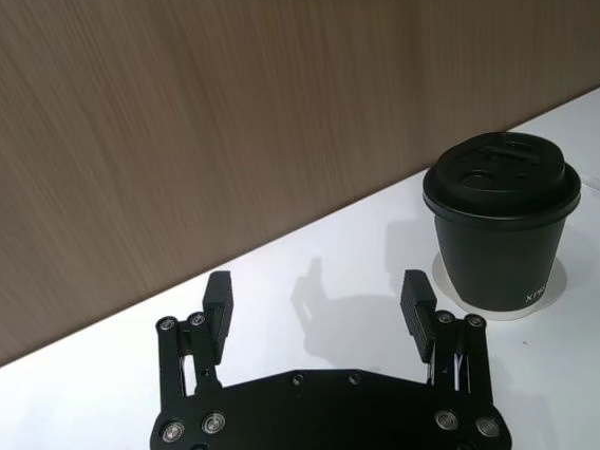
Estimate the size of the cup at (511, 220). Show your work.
Actual size ≈ 11.5 cm
Opposite edges: (485, 134), (536, 301)
Size in the image = √((536 − 485)² + (301 − 134)²) = 175 px
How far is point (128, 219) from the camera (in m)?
0.350
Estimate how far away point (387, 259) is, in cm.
36.4
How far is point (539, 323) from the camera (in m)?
0.273
